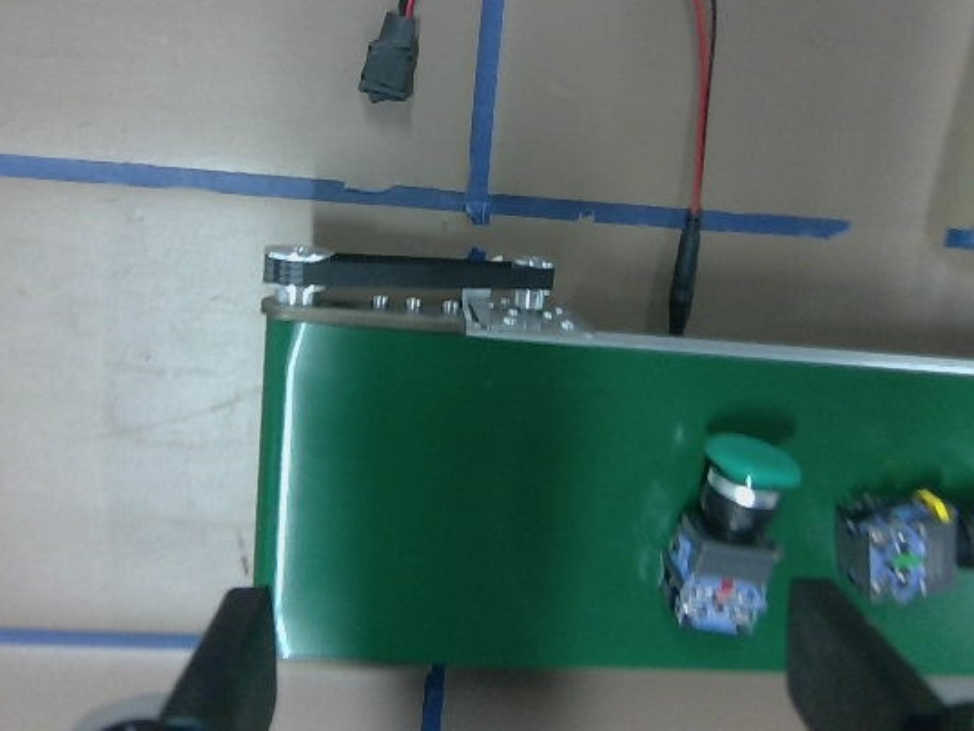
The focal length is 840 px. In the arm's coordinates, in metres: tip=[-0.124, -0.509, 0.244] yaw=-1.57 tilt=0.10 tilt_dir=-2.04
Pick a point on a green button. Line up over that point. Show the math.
Green button: pixel (746, 459)
Going straight down, the gripper lands at: (451, 373)
Error right in the picture ≈ 0.119 m
Error up in the picture ≈ -0.039 m
Picture right, in the arm's axes = (cos(yaw), sin(yaw)) = (cos(-1.57), sin(-1.57)) = (0.001, -1.000)
Picture up, in the arm's axes = (-sin(yaw), cos(yaw)) = (1.000, 0.001)
Move = error right × picture right + error up × picture up = 0.119 × (0.001, -1.000) + (-0.039) × (1.000, 0.001) = (-0.039, -0.119) m
Target = tip + move = (-0.124, -0.509) + (-0.039, -0.119) = (-0.163, -0.628) m
Length of the move = √((-0.039)² + (-0.119)²) = 0.125 m
Already lined up (within 0.02 m)? 0.125 ≥ 0.02, so no
